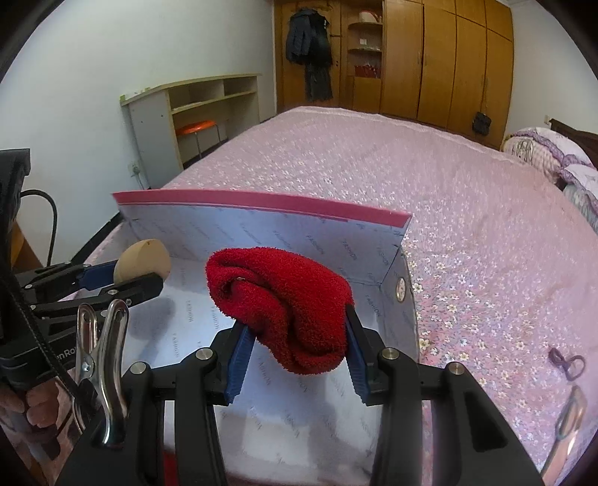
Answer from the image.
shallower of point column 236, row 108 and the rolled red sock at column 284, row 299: The rolled red sock at column 284, row 299
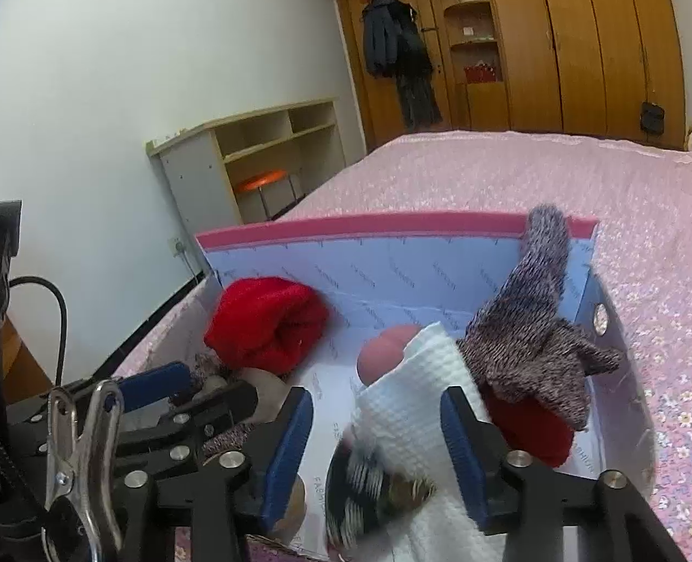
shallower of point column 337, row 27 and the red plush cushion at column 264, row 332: The red plush cushion at column 264, row 332
